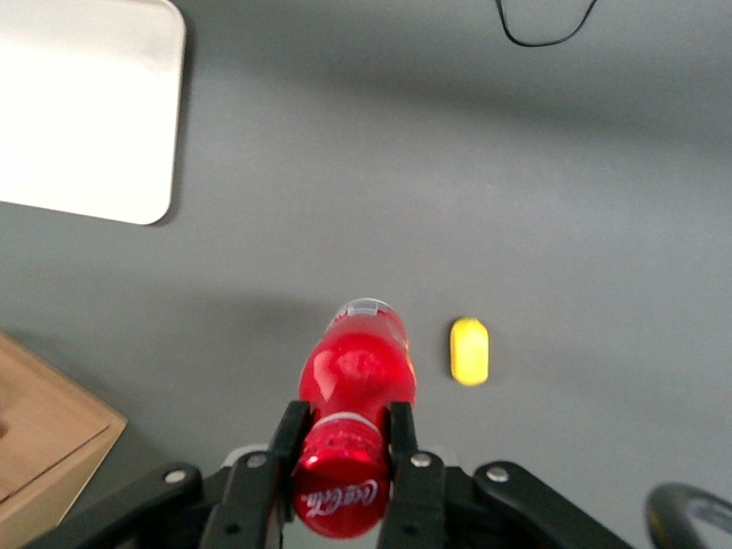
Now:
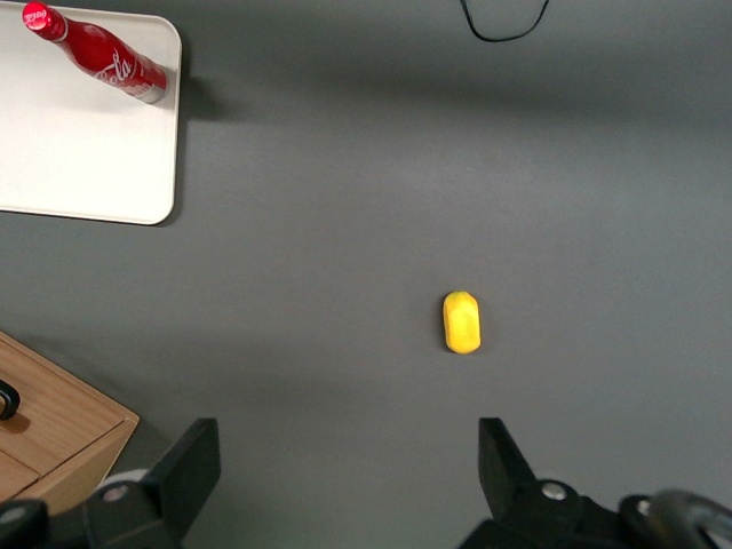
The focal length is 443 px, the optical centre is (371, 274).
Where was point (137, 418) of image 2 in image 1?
[124, 422]
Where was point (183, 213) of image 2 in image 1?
[180, 214]
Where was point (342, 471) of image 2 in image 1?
hidden
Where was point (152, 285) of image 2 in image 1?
[145, 287]
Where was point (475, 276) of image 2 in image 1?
[487, 301]
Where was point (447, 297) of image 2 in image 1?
[456, 324]
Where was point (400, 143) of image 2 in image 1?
[417, 153]
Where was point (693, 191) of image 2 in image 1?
out of view
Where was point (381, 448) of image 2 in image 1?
hidden
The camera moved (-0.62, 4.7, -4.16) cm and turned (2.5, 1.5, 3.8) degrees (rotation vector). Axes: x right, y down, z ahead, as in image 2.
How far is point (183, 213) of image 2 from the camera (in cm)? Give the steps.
Match in image 1: (180, 214)
Lens distortion: small
Without the rotation = (180, 214) rotated by (-2.5, -1.5, -3.8) degrees = (164, 246)
Disparity in y = 246 − 213 = 33 px
Pixels from centre = 246 − 274 = -28 px
Depth = (focal length × move down − pixels from centre × move ahead) / disparity = (443 × 4.7 − (-28) × (-4.16)) / 33 = (2082.1 − 116.48) / 33 = 1965.62 / 33 = 59.6 cm
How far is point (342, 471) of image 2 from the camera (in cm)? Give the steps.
Match in image 1: hidden, so can't triangulate
Depth by eye ≈ 63.0 cm
